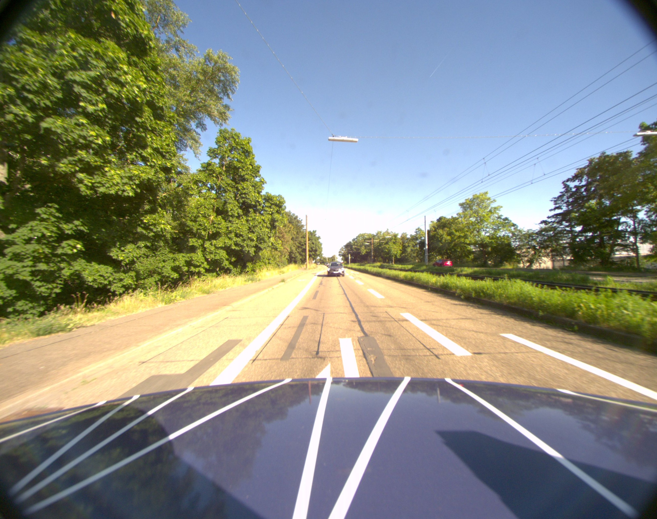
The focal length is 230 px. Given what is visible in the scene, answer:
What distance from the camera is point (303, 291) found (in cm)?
1347

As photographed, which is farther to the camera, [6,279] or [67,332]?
[6,279]

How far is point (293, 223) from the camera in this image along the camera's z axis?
53.9 m

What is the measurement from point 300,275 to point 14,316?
22592 millimetres

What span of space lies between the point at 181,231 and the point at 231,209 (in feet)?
33.4

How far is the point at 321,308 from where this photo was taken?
8.32 m

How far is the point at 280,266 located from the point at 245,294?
1065 inches

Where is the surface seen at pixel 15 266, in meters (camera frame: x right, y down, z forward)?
(-8.69, 0.11, 6.39)

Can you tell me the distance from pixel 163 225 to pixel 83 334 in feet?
19.5

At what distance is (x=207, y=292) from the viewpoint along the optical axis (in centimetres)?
1179

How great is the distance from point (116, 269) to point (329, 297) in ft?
31.1

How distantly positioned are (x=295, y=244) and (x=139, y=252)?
39387mm

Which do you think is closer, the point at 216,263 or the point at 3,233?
the point at 3,233

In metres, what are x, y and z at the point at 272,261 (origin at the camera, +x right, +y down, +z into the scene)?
(-8.41, -0.13, 34.13)

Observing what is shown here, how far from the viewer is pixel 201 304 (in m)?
9.42

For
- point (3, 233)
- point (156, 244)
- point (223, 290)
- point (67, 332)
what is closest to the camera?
point (67, 332)

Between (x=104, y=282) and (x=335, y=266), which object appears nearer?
(x=104, y=282)

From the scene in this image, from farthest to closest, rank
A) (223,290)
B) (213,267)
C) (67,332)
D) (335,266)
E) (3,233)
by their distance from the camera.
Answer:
(335,266) > (213,267) > (223,290) > (3,233) > (67,332)

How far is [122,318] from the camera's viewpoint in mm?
7104

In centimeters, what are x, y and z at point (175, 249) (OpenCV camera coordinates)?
(-1473, -118, 2201)

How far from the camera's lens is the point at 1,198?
693cm

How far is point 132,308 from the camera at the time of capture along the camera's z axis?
7789 millimetres

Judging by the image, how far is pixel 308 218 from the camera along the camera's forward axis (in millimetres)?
49510
